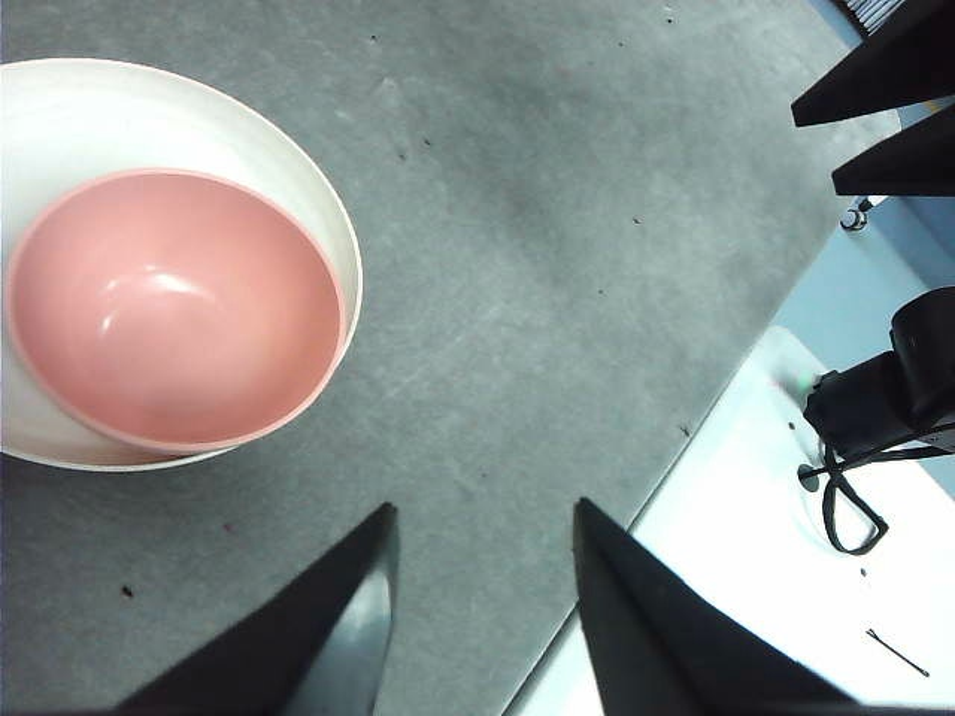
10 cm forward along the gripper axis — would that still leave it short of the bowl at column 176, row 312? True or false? true
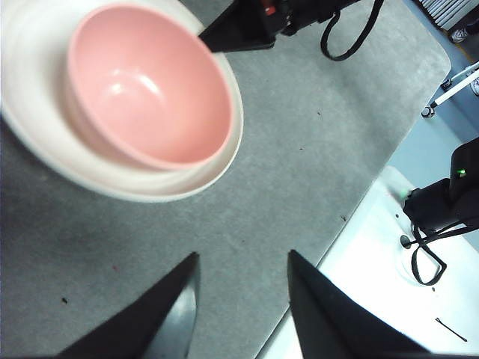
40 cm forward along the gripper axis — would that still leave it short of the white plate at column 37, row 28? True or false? false
